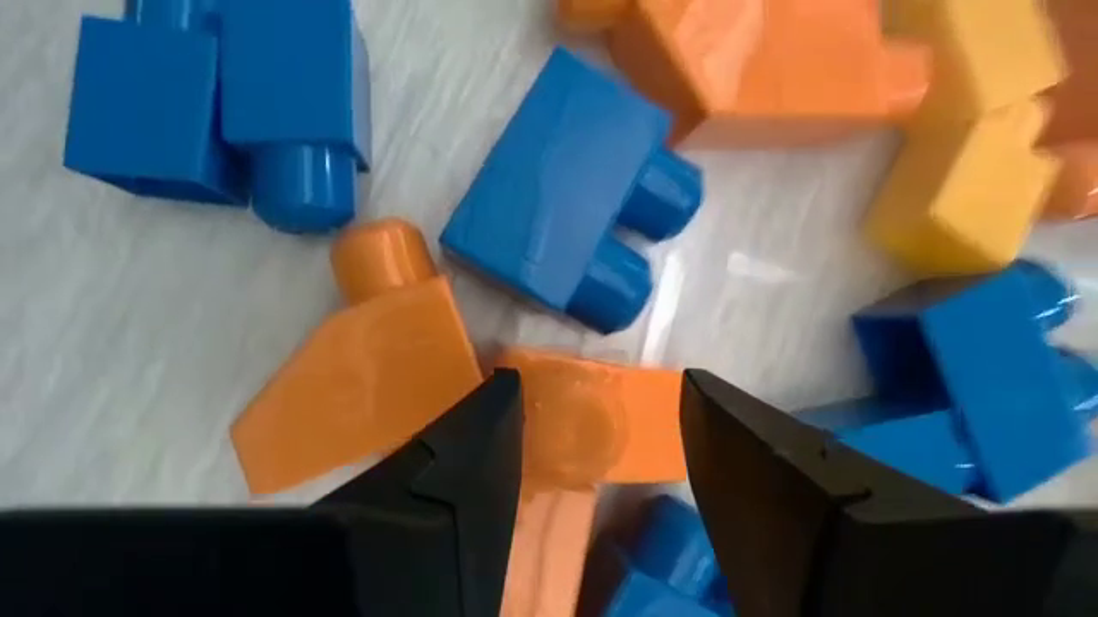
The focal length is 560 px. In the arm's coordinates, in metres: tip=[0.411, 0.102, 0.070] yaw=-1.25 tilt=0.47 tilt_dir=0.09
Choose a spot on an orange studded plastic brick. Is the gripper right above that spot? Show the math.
Orange studded plastic brick: pixel (575, 420)
Where the gripper would land: (584, 398)
Offset right in the image ≈ -0.002 m
Offset up in the image ≈ -0.005 m
Image right, in the arm's axes = (cos(yaw), sin(yaw)) = (cos(-1.25), sin(-1.25)) = (0.315, -0.949)
Image up, in the arm's axes = (-sin(yaw), cos(yaw)) = (0.949, 0.315)
Move = offset right × image right + offset up × image up = -0.002 × (0.315, -0.949) + (-0.005) × (0.949, 0.315) = (-0.005, 0.000) m
New position = tip + move = (0.411, 0.102) + (-0.005, 0.000) = (0.406, 0.102) m
Length of the move = √((-0.005)² + 0.000²) = 0.005 m
Lined up (within 0.02 m)? 0.005 < 0.02, so yes
